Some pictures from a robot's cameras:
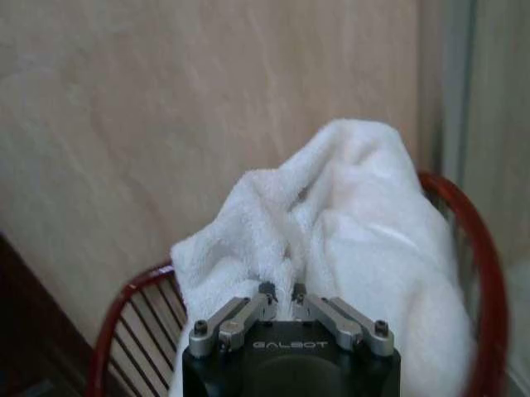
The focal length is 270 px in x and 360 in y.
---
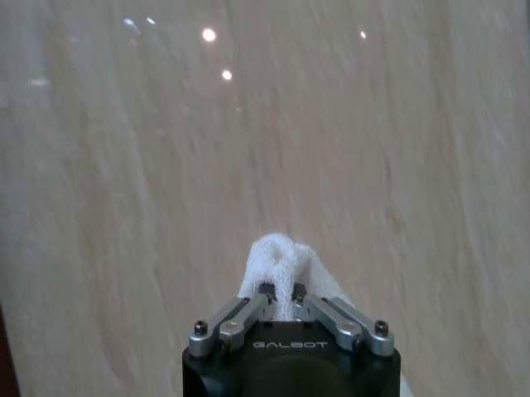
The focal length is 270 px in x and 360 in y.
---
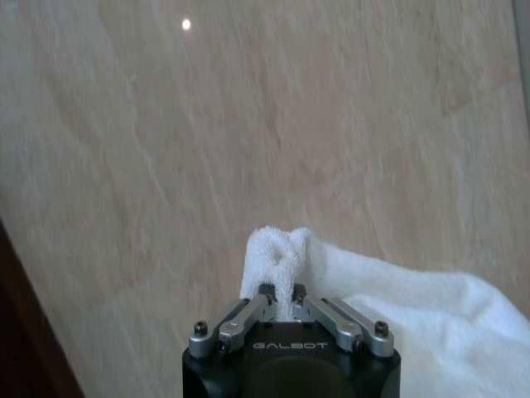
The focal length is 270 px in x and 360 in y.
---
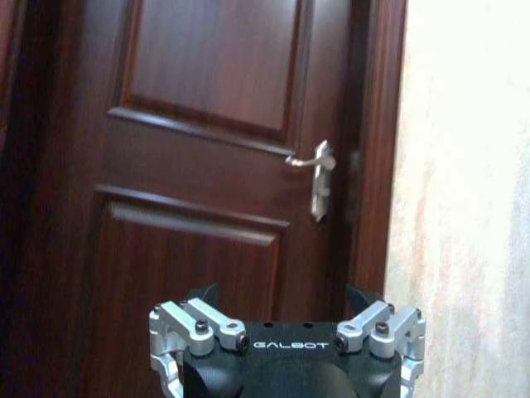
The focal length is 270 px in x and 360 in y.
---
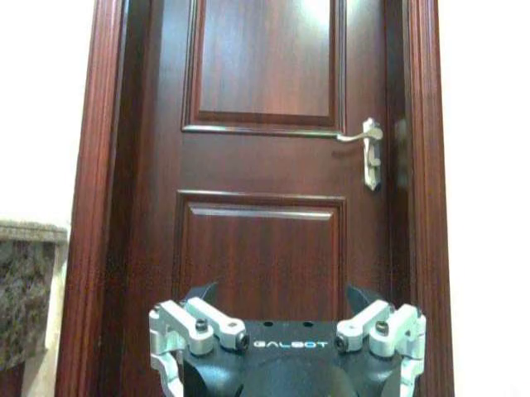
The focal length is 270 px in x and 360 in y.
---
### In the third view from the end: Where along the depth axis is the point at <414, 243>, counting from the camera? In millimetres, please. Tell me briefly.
Approximately 289 millimetres.

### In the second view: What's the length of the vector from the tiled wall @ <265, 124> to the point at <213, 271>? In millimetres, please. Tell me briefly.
~120 millimetres

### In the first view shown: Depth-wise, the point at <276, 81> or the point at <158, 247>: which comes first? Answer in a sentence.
The point at <276, 81> is closest.

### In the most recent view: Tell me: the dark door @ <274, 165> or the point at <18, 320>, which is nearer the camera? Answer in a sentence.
The point at <18, 320> is nearer the lens.

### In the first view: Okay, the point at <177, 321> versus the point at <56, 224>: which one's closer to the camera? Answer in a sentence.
Pretty sure it's the point at <56, 224>.

